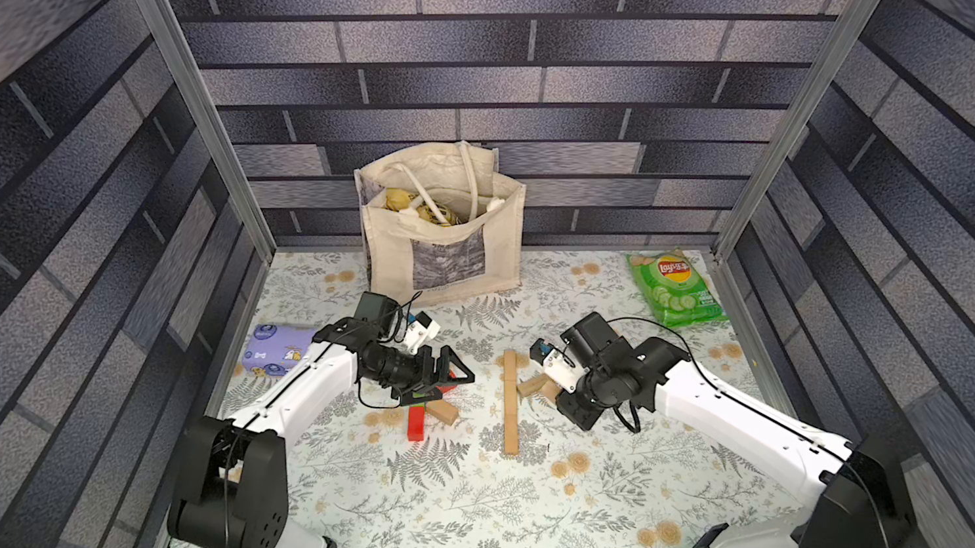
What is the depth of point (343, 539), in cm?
80.7
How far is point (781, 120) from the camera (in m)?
0.99
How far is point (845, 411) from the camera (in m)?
0.86
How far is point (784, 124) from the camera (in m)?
0.98
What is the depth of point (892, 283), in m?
0.76
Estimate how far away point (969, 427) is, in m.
0.65
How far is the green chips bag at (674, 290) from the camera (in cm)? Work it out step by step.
Edge pixels: (647, 306), (700, 273)
Actual span ≈ 14.9 cm
Span in the image = sqrt((700 - 647)^2 + (306 - 273)^2) = 62 px
Focal length ≈ 480 px
Depth = focal length * actual span / span in the image = 480 * 14.9 / 62 = 115.4 cm
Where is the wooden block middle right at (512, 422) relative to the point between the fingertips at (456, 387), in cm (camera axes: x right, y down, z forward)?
10.6, 8.9, 10.2
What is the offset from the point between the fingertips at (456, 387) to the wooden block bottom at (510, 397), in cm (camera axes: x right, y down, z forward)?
10.5, 4.8, 13.9
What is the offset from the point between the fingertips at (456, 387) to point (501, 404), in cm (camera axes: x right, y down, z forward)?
8.7, 5.9, 13.0
